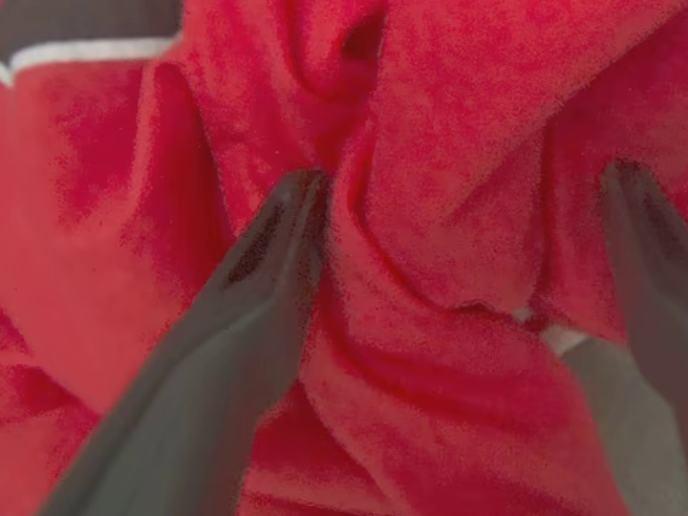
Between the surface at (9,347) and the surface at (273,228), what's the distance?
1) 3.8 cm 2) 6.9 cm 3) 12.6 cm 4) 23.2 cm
2)
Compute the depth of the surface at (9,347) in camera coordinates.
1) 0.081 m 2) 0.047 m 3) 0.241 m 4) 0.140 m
4)
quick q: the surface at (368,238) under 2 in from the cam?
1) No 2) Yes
1)
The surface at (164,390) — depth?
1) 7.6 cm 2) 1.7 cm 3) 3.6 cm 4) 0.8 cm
1)
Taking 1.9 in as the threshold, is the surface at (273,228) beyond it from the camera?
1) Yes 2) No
1)
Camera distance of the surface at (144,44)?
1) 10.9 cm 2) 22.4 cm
1)
